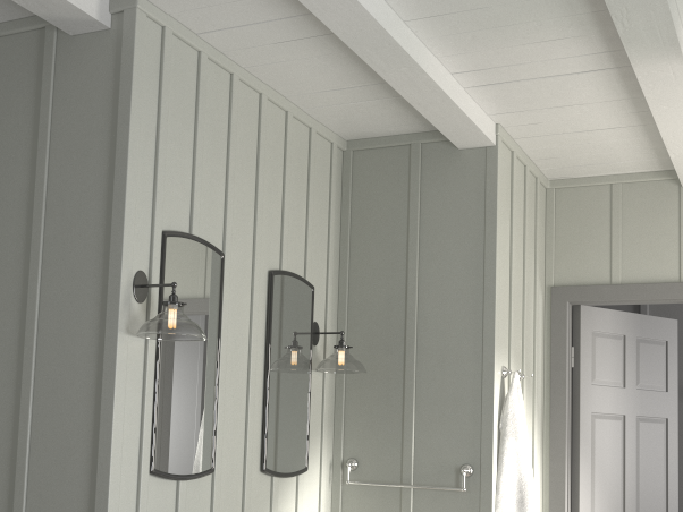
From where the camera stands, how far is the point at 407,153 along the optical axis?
4837mm

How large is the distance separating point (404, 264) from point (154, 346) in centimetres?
169

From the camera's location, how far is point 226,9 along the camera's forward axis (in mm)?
3500

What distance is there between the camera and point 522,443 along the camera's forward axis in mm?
4491

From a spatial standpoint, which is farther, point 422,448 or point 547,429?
point 547,429

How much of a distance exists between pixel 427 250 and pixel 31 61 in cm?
201

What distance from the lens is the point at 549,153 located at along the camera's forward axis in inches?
201

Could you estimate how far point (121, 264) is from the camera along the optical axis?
3.21 meters

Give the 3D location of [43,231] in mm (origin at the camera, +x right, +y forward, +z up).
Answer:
(-1019, 3377, 86)

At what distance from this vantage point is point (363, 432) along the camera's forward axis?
4665 mm

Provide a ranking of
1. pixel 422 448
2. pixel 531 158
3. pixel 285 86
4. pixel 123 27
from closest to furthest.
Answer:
pixel 123 27, pixel 285 86, pixel 422 448, pixel 531 158

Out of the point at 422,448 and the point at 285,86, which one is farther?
the point at 422,448

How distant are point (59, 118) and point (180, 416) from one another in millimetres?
1120

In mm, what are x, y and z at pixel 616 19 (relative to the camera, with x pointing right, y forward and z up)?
(863, 3329, 742)

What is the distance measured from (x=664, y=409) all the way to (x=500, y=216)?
72.0 inches

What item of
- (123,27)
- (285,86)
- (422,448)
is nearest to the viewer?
(123,27)

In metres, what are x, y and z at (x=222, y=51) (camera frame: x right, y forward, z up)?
(-0.45, 3.86, 0.78)

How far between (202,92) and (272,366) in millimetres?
1160

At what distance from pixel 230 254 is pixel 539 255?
212 centimetres

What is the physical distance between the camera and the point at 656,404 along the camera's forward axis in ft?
18.8

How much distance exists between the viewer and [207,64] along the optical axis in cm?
377

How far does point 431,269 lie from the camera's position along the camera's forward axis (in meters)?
4.68

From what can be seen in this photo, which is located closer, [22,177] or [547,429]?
[22,177]
